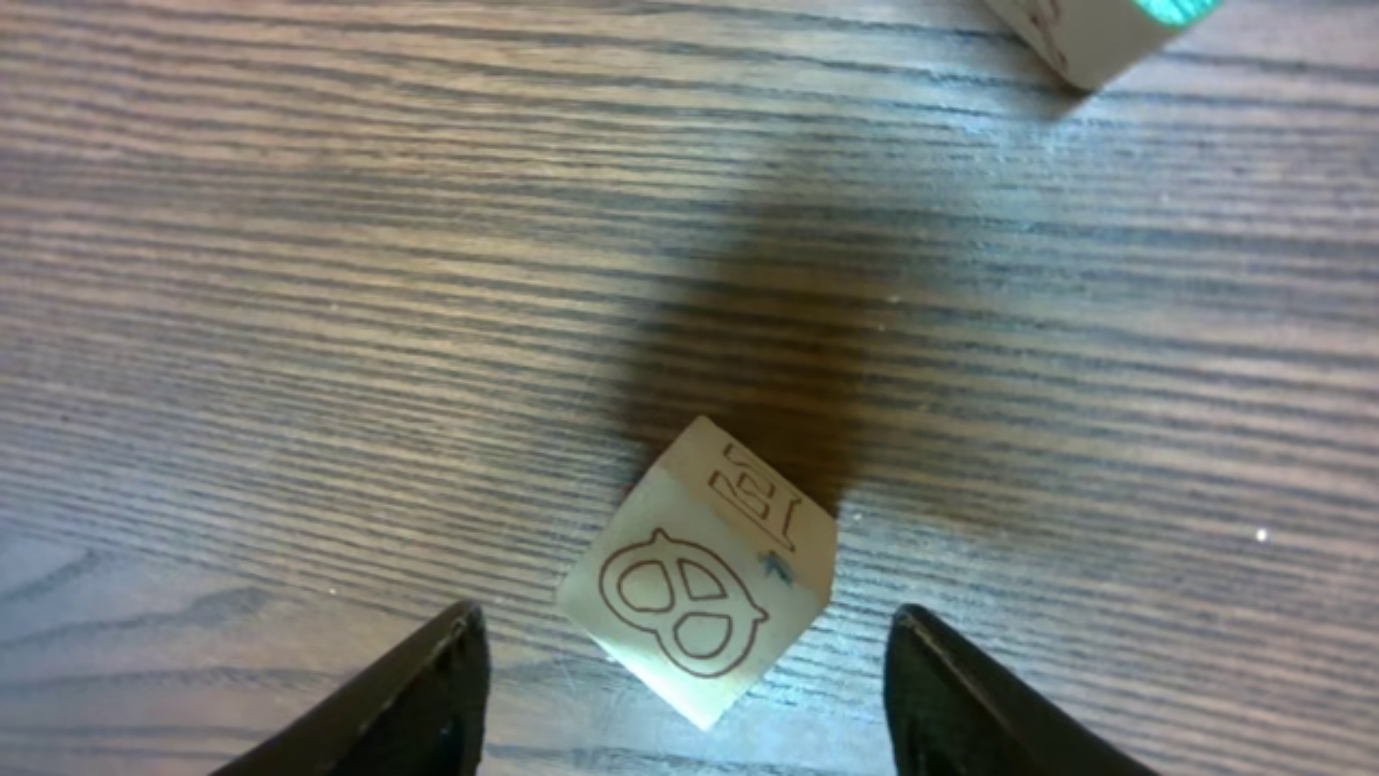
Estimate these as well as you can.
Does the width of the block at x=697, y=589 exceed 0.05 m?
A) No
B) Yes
A
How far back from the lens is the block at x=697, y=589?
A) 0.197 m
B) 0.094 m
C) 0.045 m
B
